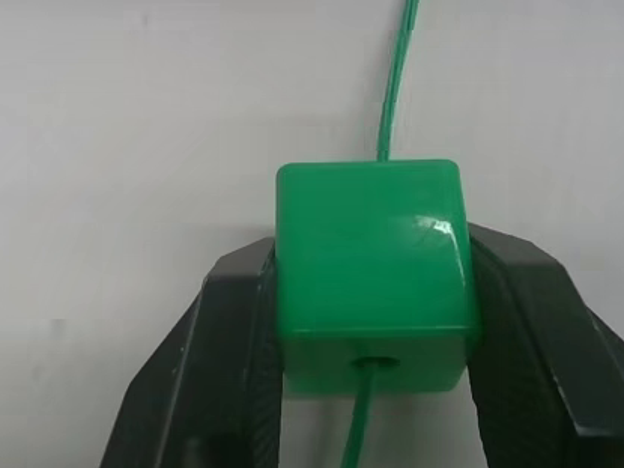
What depth does the camera see the dark green block at (369, 279) at in centimeters? Answer in JSON. Answer: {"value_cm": 8.1}
Compute the depth of point (530, 88) in camera coordinates. (Unit: centimeters) Answer in JSON. Answer: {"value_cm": 12.0}
Guess how far point (388, 382) is from the lens. (Unit: centimeters) Answer in JSON. Answer: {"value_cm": 9.5}
Say whether point (385, 212) sits closer to the lens than point (381, 119) does. Answer in JSON. Answer: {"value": true}
camera to point (290, 259) distance pls
(Unit: centimeters) Answer in JSON. Answer: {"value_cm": 8.3}
Camera-to-point (366, 288) range in centimeters? Answer in JSON. Answer: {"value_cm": 8.1}
Checking: how far is point (343, 244) from my camera right now in centimeters? Answer in JSON. Answer: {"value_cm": 8.3}
